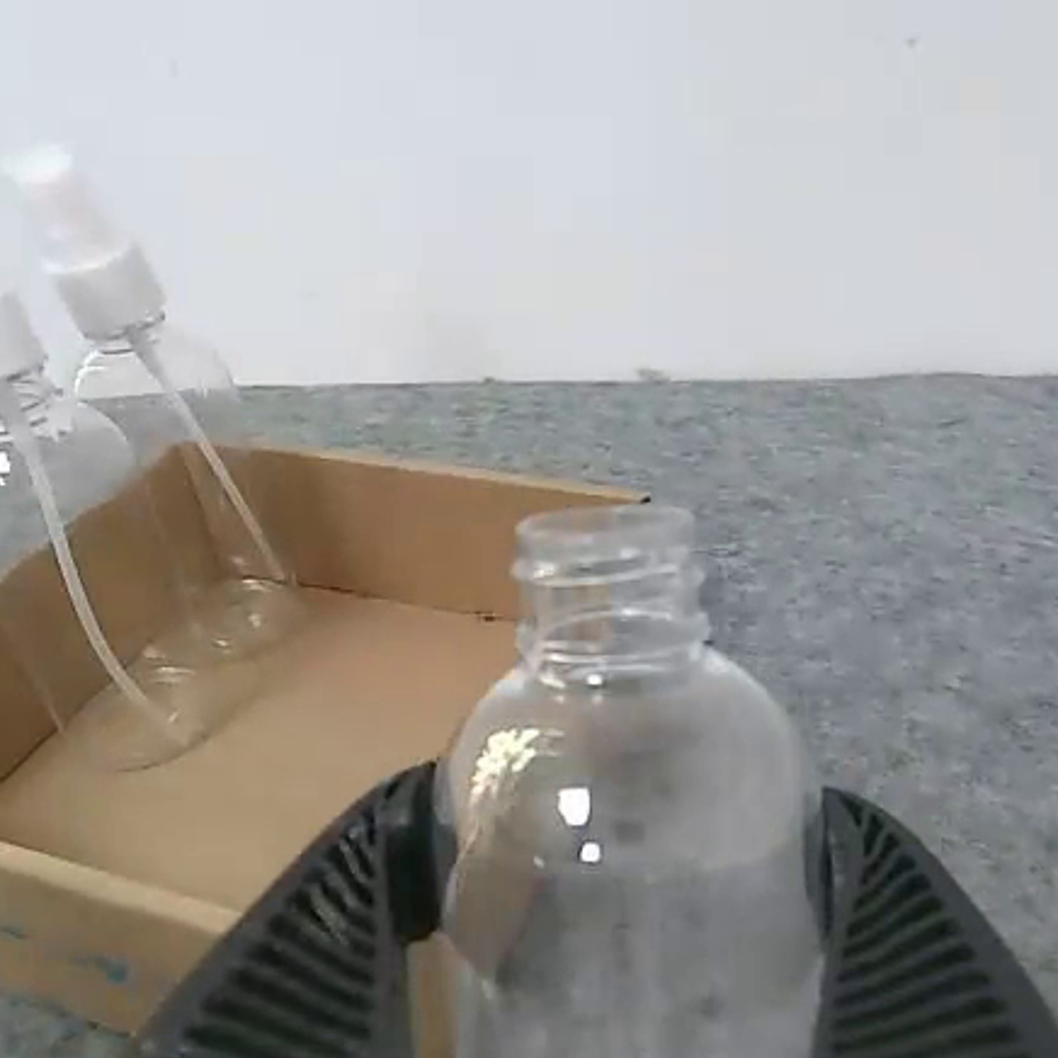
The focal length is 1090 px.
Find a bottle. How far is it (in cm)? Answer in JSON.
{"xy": [627, 801], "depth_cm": 11.5}
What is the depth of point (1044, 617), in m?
0.326
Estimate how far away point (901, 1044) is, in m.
0.088
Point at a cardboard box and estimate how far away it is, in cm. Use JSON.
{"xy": [76, 884], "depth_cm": 21.0}
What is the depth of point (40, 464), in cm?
26.6
